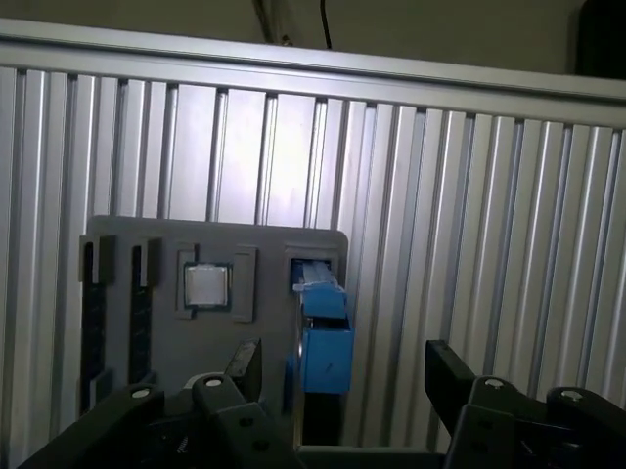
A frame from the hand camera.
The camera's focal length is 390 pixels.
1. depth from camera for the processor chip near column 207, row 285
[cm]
About 29.4cm
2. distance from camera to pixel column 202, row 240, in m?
About 0.299m
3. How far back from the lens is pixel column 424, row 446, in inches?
About 12.7in
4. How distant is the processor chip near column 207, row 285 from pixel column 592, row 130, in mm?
About 329mm
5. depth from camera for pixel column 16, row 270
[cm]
About 31.0cm
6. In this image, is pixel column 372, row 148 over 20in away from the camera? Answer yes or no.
No
